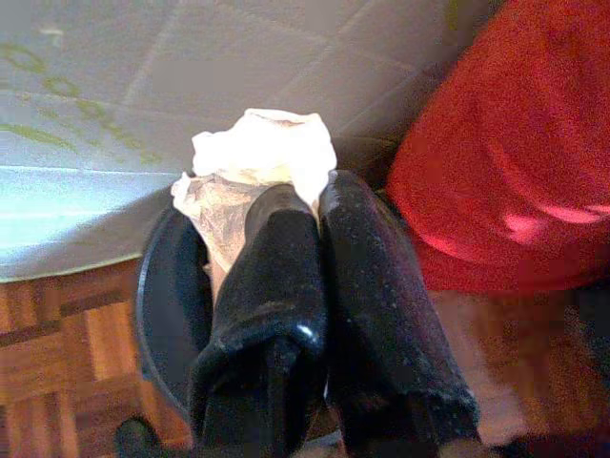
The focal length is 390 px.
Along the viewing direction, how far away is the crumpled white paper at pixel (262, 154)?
9.5 cm
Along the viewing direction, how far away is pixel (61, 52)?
19.2 cm
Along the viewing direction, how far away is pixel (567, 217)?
23.5 cm
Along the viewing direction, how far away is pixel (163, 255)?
42.4 cm
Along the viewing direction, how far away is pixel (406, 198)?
36.8 cm
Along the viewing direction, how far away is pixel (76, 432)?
65.0 cm
